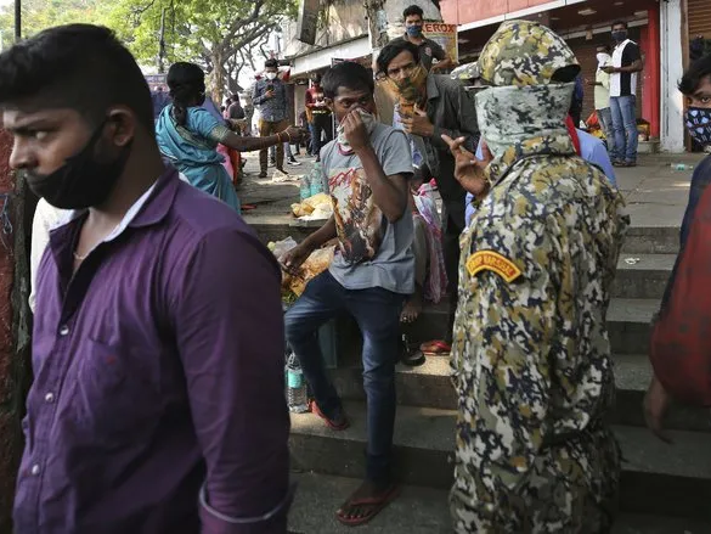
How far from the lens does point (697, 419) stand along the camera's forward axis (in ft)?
10.2

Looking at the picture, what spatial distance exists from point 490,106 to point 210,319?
3.65ft

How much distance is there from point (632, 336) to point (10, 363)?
3320 mm

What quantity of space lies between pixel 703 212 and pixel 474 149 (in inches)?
86.7

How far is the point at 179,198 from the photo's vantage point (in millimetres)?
1200

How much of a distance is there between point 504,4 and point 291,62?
1126 centimetres

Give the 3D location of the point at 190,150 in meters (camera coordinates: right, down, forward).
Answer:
(-1.06, -0.75, 3.99)

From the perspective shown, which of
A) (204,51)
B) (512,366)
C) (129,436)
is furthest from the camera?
(204,51)

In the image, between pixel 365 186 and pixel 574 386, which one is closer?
pixel 574 386

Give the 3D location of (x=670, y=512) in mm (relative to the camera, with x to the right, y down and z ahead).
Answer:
(1409, 1099, 2795)

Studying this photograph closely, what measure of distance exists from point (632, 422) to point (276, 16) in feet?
79.2

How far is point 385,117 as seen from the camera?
20.0 feet

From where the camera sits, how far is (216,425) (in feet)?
3.55

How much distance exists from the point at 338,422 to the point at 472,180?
175cm

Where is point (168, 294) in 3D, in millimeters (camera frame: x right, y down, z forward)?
(-329, 49, 1095)

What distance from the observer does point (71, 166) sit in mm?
1175

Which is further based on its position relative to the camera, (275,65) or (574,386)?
(275,65)

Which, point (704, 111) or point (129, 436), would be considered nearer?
point (129, 436)

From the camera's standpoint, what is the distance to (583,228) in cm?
167

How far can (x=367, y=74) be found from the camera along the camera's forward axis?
2813 mm

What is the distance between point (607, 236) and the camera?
5.76ft

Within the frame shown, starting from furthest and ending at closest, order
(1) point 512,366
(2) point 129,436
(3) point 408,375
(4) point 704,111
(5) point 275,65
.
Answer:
(5) point 275,65 > (3) point 408,375 > (4) point 704,111 > (1) point 512,366 > (2) point 129,436

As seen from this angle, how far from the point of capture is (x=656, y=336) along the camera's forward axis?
163 centimetres
